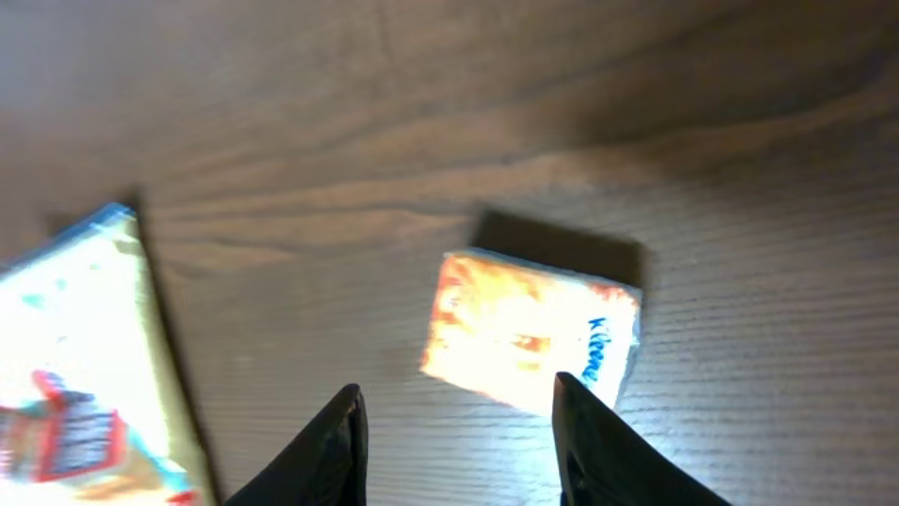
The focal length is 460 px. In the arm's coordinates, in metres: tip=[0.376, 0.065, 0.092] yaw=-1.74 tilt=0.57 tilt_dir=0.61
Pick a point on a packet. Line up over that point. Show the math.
Packet: at (531, 321)
Spot straight below the gripper: (532, 341)
Gap right in the picture ≈ -0.001 m
Gap up in the picture ≈ 0.007 m
Picture right, in the arm's axes = (cos(yaw), sin(yaw)) = (cos(-1.74), sin(-1.74)) = (-0.168, -0.986)
Picture up, in the arm's axes = (-sin(yaw), cos(yaw)) = (0.986, -0.168)
Move = gap right · picture right + gap up · picture up = -0.001 · (-0.168, -0.986) + 0.007 · (0.986, -0.168) = (0.007, 0.000) m
Target = tip + move = (0.376, 0.065) + (0.007, 0.000) = (0.383, 0.065) m
Length of the move = √(0.007² + 0.000²) = 0.007 m
Lined up to begin with (within 0.02 m)? 0.007 < 0.02, so yes
